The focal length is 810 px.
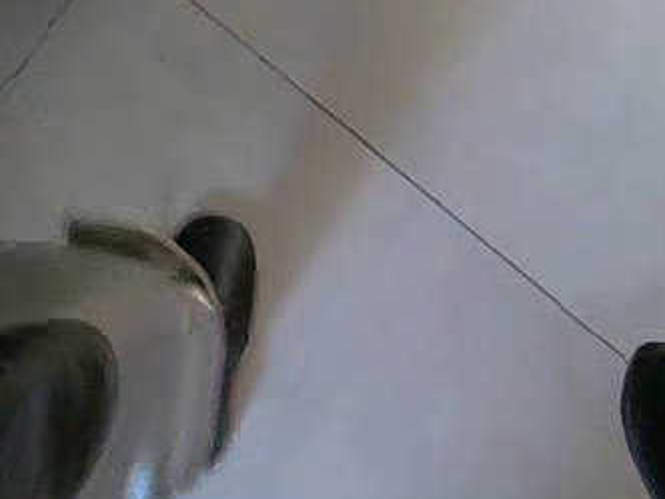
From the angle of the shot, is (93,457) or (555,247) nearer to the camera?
(93,457)

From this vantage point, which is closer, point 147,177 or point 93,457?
point 93,457

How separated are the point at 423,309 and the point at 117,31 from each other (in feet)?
1.005

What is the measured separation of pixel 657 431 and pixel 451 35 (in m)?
0.540

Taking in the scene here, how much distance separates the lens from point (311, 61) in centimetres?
60.3

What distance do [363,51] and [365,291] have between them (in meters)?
0.177

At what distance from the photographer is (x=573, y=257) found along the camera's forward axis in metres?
0.612

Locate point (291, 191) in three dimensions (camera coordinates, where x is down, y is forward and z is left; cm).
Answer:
(-4.2, 60.9, 3.1)

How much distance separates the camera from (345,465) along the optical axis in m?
0.615

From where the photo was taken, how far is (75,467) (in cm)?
9.4

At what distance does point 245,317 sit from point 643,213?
0.307m

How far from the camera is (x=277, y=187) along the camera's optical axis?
1.996 ft

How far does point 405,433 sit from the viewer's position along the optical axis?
61.5cm

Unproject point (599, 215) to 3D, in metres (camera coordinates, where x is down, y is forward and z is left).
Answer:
(-0.024, 0.611, -0.198)

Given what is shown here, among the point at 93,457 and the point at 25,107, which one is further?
the point at 25,107

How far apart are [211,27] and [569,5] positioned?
0.857 ft

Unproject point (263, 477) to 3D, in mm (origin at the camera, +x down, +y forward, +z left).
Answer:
(177, 617, 53)

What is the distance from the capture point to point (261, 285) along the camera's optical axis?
0.611 m

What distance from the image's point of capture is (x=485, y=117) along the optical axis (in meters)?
0.608

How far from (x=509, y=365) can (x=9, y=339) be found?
55.9cm

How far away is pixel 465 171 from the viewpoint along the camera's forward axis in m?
0.610
